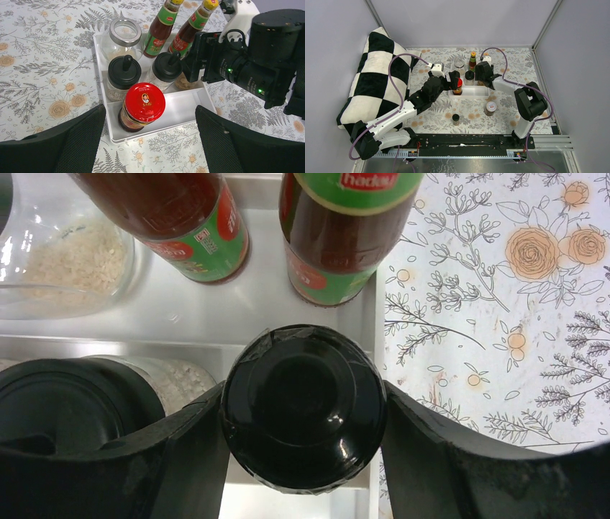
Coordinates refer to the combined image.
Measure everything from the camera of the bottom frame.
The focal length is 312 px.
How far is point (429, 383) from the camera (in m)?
0.219
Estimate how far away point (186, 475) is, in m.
0.085
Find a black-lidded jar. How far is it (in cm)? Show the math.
Position in the image: (302, 419)
Endpoints: (251, 475), (355, 344)
Size in the image = sqrt((355 - 251)**2 + (475 - 344)**2) = 167 px
Physical size ~ 5.7 cm
Distance = focal length * physical size / size in the image = 312 * 5.7 / 167 = 10.6 cm
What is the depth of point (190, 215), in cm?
12.6
